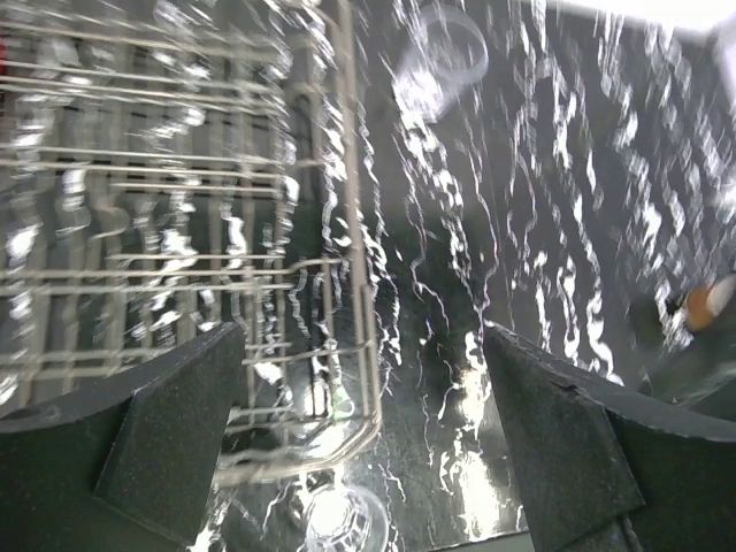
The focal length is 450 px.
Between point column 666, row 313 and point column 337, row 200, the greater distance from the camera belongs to point column 666, row 313.
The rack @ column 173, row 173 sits 434 mm from the camera.
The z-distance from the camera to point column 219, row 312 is 415 mm.
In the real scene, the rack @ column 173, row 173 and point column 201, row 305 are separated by 135 mm, point to point.
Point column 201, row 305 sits 411 mm from the camera.
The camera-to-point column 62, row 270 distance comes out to 384 mm.
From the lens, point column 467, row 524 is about 433 mm away.
